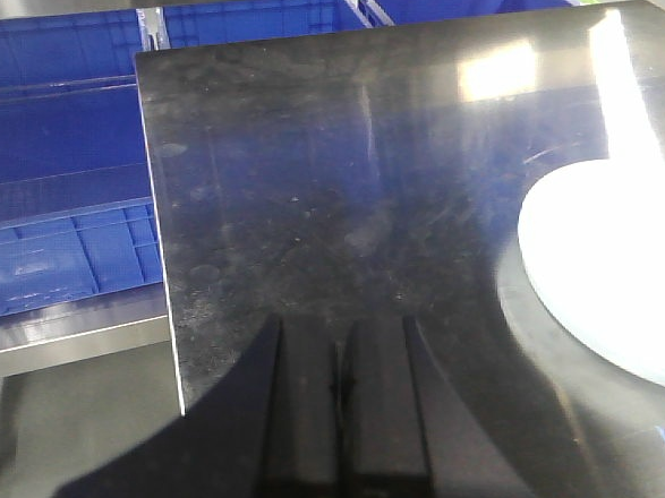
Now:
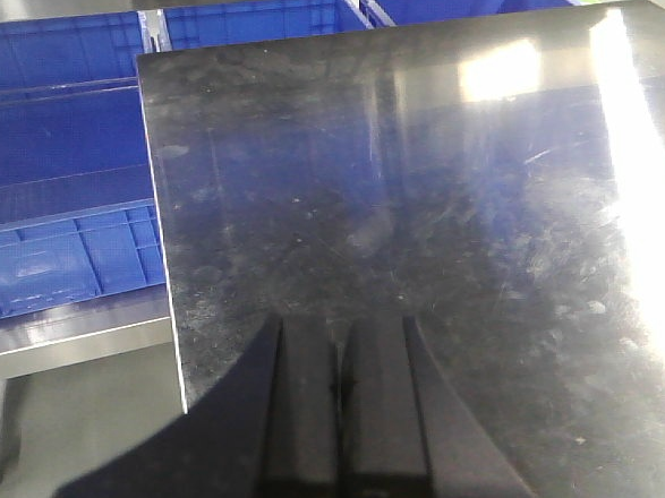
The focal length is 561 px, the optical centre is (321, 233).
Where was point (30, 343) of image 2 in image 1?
[27, 341]
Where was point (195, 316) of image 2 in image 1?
[193, 315]
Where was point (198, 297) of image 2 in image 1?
[196, 295]
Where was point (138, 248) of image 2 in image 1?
[136, 246]
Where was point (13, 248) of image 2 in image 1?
[10, 246]
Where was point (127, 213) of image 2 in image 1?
[125, 211]
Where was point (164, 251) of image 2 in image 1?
[162, 250]
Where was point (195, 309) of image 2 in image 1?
[192, 308]
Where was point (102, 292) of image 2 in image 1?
[99, 290]
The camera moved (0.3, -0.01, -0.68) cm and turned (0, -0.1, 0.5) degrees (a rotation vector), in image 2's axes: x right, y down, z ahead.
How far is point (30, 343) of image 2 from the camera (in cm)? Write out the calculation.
In image 1: (27, 341)
Lens distortion: small
With the camera's turn undone = (27, 341) rotated by (0, 0.1, -0.5) degrees = (29, 343)
Disparity in x = 29 - 30 = -1 px, too small to triangulate
Estimated depth ≈ 81.3 cm
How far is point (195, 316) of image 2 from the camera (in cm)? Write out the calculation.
In image 1: (193, 315)
Lens distortion: small
With the camera's turn undone = (193, 315) rotated by (0, 0.1, -0.5) degrees = (195, 316)
Disparity in x = 195 - 195 = 0 px, too small to triangulate
Estimated depth ≈ 31.4 cm
